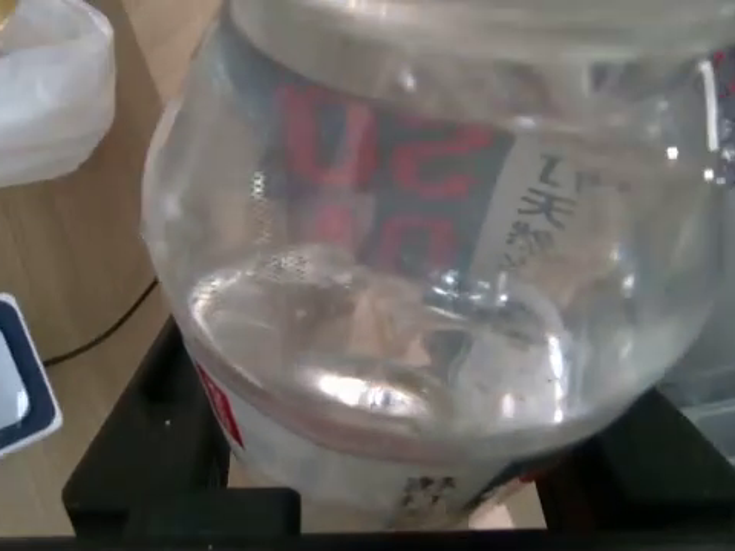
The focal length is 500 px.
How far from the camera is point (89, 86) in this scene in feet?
1.315

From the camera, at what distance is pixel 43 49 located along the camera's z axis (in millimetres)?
363

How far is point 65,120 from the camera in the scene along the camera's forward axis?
0.390m

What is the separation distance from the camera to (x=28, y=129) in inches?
14.21

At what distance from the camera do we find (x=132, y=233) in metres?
0.450
